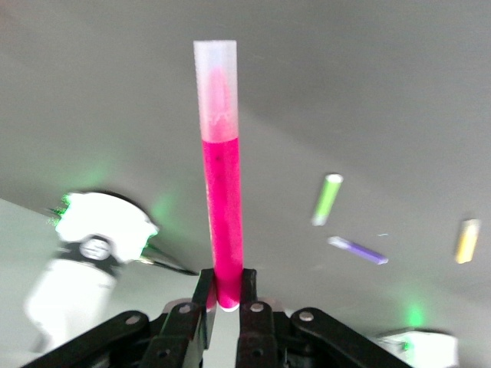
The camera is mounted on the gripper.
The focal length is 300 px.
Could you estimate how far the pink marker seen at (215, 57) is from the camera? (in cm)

10 centimeters.

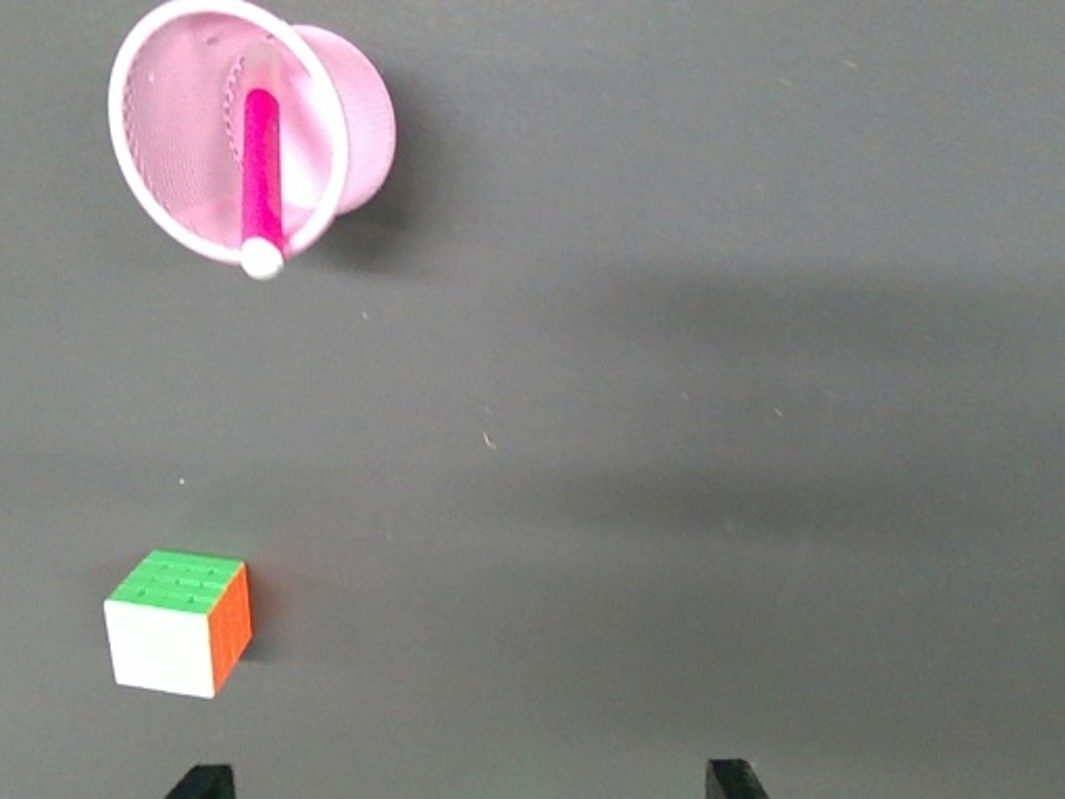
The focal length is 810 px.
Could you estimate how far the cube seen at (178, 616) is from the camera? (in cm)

45 centimeters.

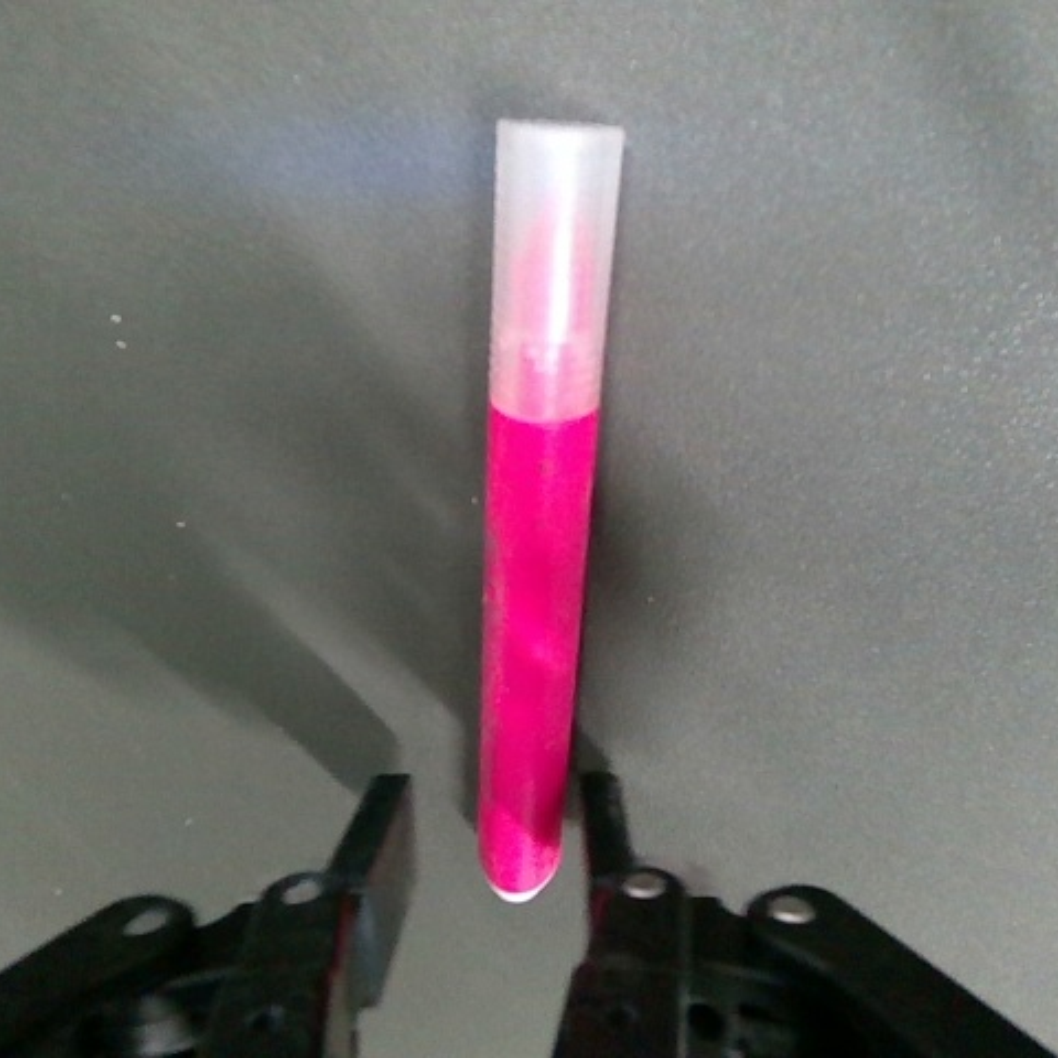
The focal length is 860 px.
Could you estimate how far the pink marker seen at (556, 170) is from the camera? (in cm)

10 centimeters.

